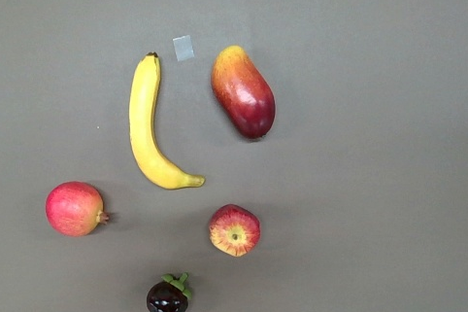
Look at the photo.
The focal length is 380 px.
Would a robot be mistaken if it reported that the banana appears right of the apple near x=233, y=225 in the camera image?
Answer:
Yes.
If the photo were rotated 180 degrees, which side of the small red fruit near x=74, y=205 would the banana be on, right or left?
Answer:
Left.
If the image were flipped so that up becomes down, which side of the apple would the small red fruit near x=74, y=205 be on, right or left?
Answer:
Left.
